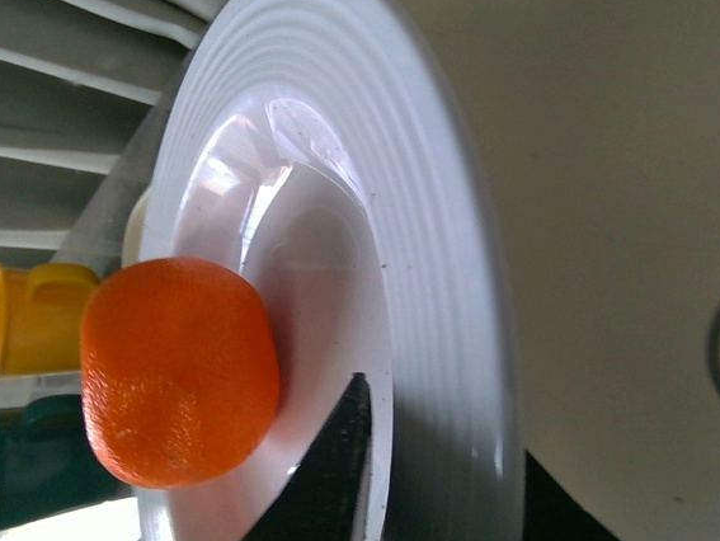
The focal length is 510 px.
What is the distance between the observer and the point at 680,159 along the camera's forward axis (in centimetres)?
10.1

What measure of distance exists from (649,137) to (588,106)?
0.054 feet

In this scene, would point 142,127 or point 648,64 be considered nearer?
point 648,64

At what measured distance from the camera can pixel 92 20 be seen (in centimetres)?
27.1

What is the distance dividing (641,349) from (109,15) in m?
0.279

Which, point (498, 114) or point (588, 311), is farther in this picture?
point (498, 114)

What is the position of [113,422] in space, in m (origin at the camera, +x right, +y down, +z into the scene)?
(-0.069, 0.042, 0.140)

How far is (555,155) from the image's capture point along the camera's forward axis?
0.396 ft

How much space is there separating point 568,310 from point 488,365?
61mm

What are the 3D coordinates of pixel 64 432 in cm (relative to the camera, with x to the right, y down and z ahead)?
(-17.6, 9.7, 29.9)

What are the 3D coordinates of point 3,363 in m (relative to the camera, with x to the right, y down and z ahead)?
(-0.208, 0.054, 0.292)

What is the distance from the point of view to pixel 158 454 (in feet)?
0.464

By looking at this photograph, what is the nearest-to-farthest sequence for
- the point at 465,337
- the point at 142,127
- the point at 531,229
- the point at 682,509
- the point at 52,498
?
the point at 465,337 < the point at 682,509 < the point at 531,229 < the point at 52,498 < the point at 142,127

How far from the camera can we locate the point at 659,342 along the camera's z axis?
101 millimetres

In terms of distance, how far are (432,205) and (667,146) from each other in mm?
64

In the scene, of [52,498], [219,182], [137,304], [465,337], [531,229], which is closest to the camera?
[465,337]

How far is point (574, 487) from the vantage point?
4.35 inches

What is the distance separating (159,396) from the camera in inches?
5.48

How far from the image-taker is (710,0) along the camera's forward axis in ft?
0.328

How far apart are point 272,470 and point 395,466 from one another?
0.108m

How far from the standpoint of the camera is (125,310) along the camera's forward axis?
0.478 ft

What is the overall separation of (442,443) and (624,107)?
0.086m

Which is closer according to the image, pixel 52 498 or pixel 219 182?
pixel 219 182
